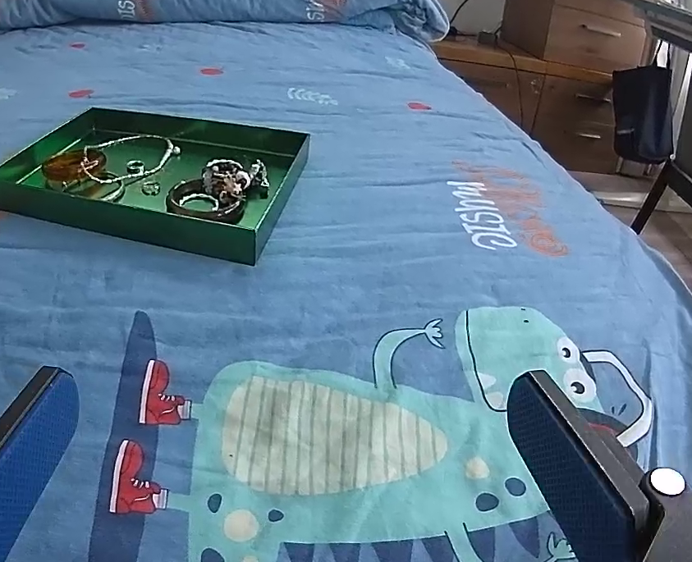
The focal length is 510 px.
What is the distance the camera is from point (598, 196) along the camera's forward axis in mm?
1703

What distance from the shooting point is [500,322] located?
38.6cm

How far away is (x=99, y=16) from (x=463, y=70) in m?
1.191

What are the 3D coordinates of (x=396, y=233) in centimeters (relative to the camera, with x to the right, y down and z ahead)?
(4.7, -4.4, 47.4)

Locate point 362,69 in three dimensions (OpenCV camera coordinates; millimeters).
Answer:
(40, -433, 979)

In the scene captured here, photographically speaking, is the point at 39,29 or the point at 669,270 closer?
the point at 669,270

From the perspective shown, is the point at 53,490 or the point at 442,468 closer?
the point at 53,490

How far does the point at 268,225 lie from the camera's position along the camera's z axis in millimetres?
435

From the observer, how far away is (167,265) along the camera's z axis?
0.394m

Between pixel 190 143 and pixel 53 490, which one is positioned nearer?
pixel 53 490

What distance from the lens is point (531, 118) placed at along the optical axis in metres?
1.728

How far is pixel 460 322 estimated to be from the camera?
0.383m

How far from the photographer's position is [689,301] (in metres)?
0.434

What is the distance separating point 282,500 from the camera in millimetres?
262

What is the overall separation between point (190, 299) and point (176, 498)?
16.2 centimetres

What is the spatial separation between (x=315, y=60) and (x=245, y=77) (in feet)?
0.755

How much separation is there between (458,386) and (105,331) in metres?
0.247

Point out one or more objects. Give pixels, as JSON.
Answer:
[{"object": "dark bracelets", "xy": [213, 192]}, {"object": "bangle", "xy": [69, 166]}]
